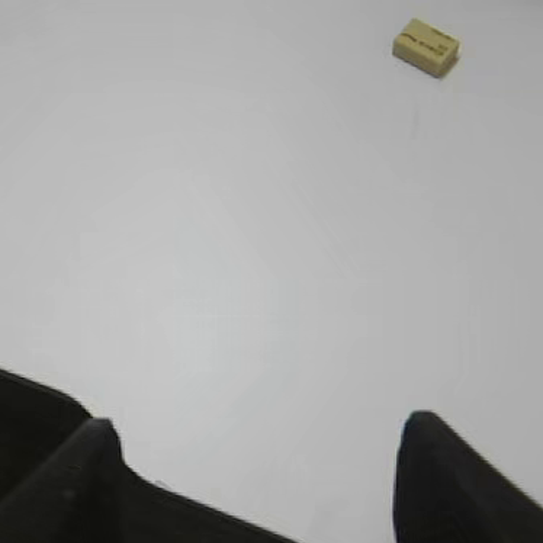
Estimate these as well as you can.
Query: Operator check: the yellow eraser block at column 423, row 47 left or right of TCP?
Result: right
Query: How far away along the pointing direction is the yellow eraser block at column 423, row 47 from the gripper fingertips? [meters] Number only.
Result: 0.321
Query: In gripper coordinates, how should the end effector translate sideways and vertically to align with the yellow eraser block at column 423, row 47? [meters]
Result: right 0.095, then up 0.048
